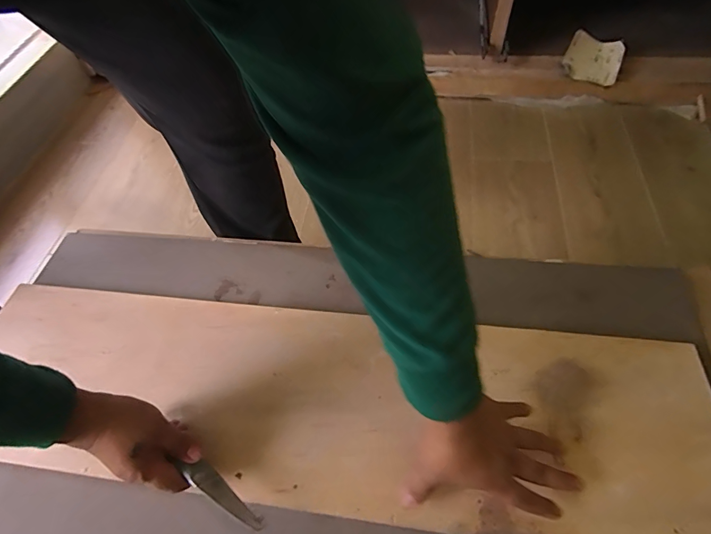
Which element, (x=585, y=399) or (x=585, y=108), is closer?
(x=585, y=399)

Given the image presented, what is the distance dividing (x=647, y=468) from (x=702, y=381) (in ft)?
0.41

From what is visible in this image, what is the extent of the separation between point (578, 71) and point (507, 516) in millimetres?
1131

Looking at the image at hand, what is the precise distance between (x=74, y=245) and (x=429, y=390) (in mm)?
677

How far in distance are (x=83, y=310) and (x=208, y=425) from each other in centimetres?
28.3

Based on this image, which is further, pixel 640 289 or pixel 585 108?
pixel 585 108

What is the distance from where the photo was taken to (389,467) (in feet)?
1.43

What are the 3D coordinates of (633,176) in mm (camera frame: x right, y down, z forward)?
(653, -213, 915)

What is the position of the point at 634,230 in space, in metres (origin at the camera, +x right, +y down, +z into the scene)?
(0.618, -0.082, 0.863)

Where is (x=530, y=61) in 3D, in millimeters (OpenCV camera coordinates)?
(500, -588, 1112)

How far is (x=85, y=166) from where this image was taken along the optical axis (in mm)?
1093

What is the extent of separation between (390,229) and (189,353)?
40.3cm

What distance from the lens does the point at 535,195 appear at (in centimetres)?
91.0

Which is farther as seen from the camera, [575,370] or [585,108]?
[585,108]

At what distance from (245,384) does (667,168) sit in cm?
107.0

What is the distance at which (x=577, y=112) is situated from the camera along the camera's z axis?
3.436 feet

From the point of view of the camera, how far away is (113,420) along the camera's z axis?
380mm

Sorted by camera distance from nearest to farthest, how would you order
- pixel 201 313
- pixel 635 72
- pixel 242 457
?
pixel 242 457
pixel 201 313
pixel 635 72

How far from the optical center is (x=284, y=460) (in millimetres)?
448

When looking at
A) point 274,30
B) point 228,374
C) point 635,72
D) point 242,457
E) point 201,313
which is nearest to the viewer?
point 274,30

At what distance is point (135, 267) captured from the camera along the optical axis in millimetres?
643

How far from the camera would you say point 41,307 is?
0.58 m

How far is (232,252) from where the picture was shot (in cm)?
64.3
